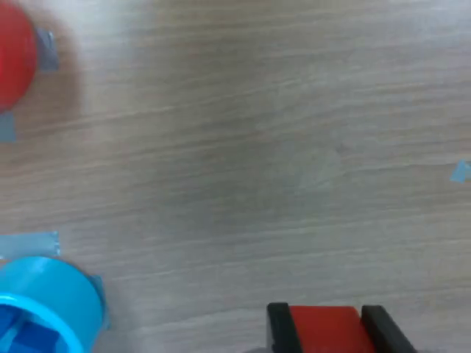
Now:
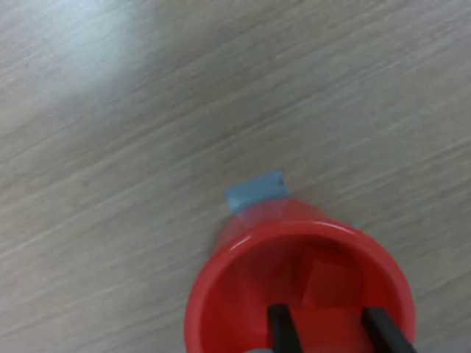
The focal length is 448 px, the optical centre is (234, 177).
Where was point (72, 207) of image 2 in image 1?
out of view
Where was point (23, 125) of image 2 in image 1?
out of view
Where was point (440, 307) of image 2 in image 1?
[113, 138]
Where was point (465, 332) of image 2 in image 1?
[131, 168]
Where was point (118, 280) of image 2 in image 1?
out of view
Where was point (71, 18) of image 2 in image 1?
out of view
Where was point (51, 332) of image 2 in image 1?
out of view
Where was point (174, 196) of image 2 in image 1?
out of view
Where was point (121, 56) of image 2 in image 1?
out of view
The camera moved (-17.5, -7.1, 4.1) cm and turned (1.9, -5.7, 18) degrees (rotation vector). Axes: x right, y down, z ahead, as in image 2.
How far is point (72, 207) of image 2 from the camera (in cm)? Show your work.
Same point in image 1: out of view, so can't triangulate
Depth: about 25.1 cm
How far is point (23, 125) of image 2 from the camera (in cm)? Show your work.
Same point in image 1: out of view, so can't triangulate
Depth: about 24.2 cm
